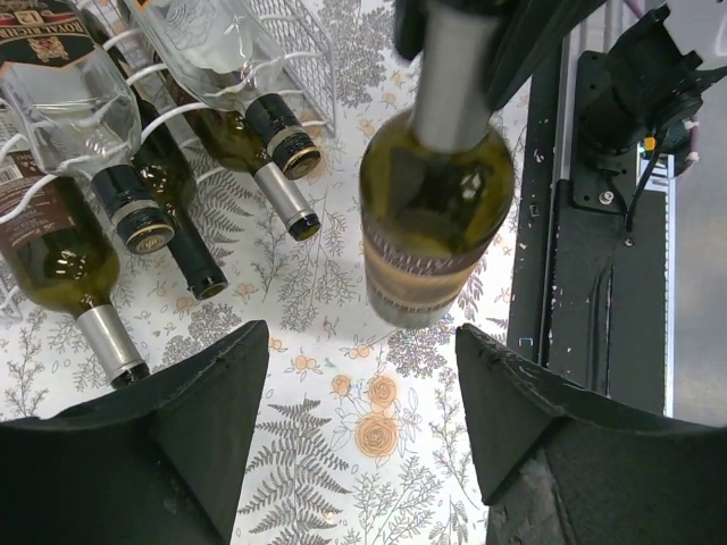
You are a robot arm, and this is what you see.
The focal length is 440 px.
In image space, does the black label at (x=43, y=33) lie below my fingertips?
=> no
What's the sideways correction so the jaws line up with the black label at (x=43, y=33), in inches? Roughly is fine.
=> 8 to the left
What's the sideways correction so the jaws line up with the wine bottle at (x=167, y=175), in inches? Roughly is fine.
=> 7 to the left
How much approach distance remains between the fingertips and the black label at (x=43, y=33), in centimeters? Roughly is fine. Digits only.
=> 21
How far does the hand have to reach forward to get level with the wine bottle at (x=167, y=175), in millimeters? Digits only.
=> 221
